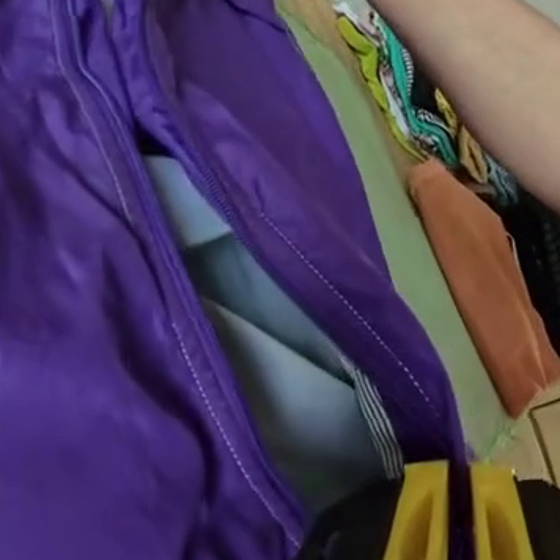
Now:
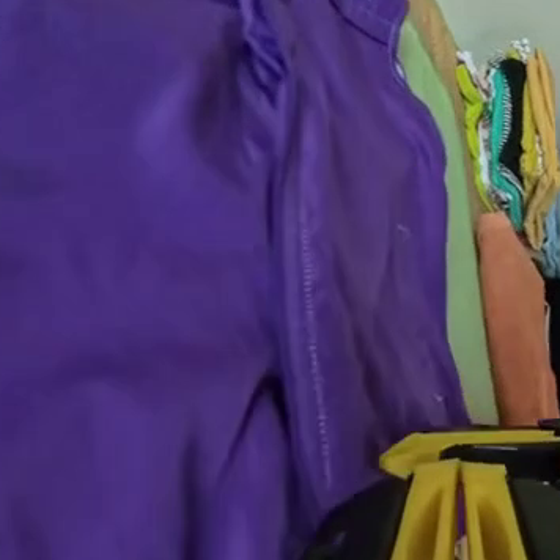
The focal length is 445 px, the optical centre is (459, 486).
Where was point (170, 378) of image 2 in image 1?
out of view
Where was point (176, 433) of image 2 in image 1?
out of view
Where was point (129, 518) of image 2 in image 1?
out of view
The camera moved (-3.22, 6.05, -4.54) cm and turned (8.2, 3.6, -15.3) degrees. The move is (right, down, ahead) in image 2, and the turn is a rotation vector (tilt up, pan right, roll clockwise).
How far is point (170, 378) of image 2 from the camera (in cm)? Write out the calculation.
In image 1: out of view, so can't triangulate
Depth ≈ 14.2 cm
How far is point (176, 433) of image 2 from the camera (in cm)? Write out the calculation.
In image 1: out of view, so can't triangulate
Depth ≈ 14.3 cm
